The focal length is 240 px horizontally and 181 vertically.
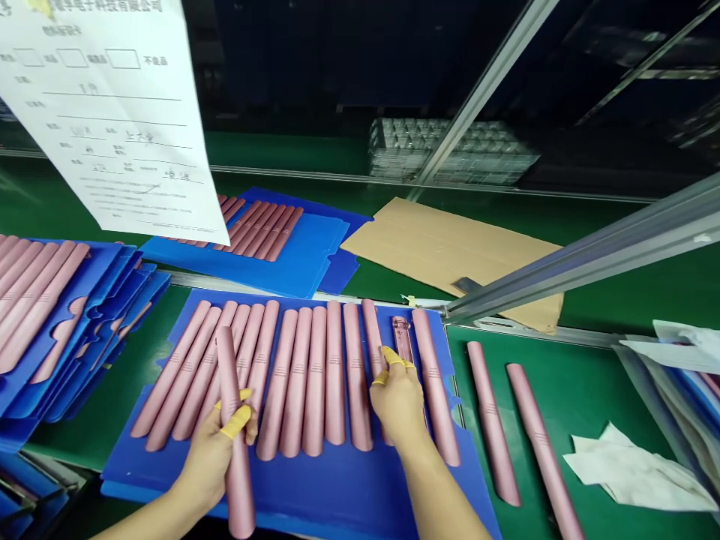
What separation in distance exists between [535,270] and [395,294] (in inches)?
10.21

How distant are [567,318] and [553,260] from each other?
1.249 feet

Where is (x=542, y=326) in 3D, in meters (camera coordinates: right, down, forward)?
(0.363, 0.158, 0.656)

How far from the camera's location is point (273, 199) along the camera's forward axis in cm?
71.6

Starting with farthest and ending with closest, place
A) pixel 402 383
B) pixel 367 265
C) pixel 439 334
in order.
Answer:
pixel 367 265
pixel 439 334
pixel 402 383

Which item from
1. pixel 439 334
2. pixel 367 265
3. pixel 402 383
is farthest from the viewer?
pixel 367 265

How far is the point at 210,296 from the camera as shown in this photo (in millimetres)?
415

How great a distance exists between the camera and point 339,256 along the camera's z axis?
2.082 feet

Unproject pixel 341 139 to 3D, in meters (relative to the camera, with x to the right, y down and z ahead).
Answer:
(-0.084, -0.788, 1.088)

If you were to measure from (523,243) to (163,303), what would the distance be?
0.962 meters

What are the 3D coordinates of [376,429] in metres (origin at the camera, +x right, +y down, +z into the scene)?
(0.019, 0.306, 0.376)

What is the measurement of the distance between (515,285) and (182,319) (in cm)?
55.4

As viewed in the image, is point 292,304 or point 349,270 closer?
point 292,304

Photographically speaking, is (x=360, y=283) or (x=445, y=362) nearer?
(x=445, y=362)

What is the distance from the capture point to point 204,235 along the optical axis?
0.647 feet

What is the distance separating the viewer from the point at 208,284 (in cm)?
48.2

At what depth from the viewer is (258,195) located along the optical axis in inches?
28.18

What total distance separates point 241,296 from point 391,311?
294 millimetres

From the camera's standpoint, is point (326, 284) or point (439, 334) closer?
point (439, 334)

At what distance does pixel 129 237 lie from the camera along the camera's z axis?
1.626ft

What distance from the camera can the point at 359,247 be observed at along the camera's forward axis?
2.204ft

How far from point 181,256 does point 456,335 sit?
0.683 m

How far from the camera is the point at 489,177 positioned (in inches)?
38.89
